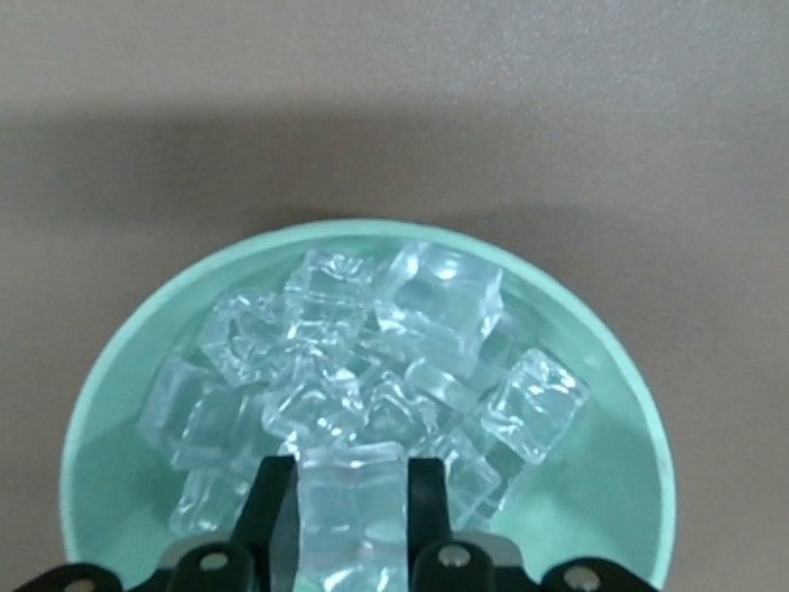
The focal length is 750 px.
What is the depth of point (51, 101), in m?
0.20
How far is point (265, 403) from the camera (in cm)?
18.9
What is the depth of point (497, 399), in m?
0.19
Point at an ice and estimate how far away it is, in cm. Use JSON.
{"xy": [532, 409], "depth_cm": 18.7}
